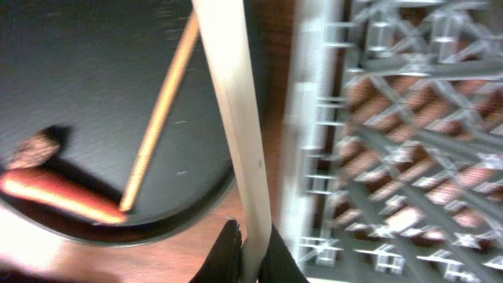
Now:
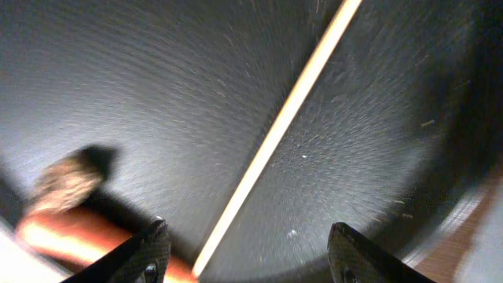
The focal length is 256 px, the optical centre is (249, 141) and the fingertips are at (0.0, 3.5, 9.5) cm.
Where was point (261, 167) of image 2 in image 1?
[156, 129]
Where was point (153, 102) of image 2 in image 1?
[92, 97]
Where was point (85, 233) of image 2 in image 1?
[46, 182]
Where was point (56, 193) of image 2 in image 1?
[27, 154]
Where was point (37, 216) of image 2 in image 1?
[13, 170]
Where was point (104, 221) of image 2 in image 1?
[59, 175]
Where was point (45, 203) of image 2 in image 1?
[19, 161]
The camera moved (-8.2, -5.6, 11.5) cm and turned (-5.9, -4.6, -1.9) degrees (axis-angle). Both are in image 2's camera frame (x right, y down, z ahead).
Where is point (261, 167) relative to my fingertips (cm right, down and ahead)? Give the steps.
Same point in image 1: (156, 129)
Lens distortion: small
Without the rotation = (156, 129) rotated by (5.9, 4.6, 1.9) degrees = (179, 100)
Parallax in x = 179 − 261 = -82 px
Pixels from centre = 179 − 249 = -70 px
Depth = (focal length × move right − pixels from centre × move ahead) ÷ parallax = (256 × (-8.2) − (-70) × 11.5) ÷ (-82) = (-2099.2 − (-805)) ÷ (-82) = -1294.2 ÷ (-82) = 15.8 cm
Right of the camera = (x − centre x) × depth ÷ focal length = (261 − 249) × 15.8 ÷ 256 = 0.7 cm
Down from the camera = (y − centre y) × depth ÷ focal length = (167 − 141) × 15.8 ÷ 256 = 1.6 cm
From the fingertips = (right, down, depth) − fingertips = (0.7, 1.6, 15.8) − (0.0, 3.5, 9.5) = (0.7, -1.9, 6.3) cm
Between the fingers? no
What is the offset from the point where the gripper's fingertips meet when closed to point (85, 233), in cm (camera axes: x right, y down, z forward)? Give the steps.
Same point in image 1: (46, 182)
Lens distortion: small
Without the rotation = (46, 182) rotated by (5.9, 4.6, 1.9) degrees = (78, 148)
Parallax in y = 148 − 233 = -85 px
Pixels from centre = 148 − 141 = 7 px
Depth = (focal length × move down − pixels from centre × move ahead) ÷ parallax = (256 × (-5.6) − 7 × 11.5) ÷ (-85) = (-1433.6 − 80.5) ÷ (-85) = -1514.1 ÷ (-85) = 17.8 cm
Right of the camera = (x − centre x) × depth ÷ focal length = (85 − 249) × 17.8 ÷ 256 = -11.4 cm
Down from the camera = (y − centre y) × depth ÷ focal length = (233 − 141) × 17.8 ÷ 256 = 6.4 cm
From the fingertips = (right, down, depth) − fingertips = (-11.4, 6.4, 17.8) − (0.0, 3.5, 9.5) = (-11.4, 2.9, 8.3) cm
Between the fingers? no
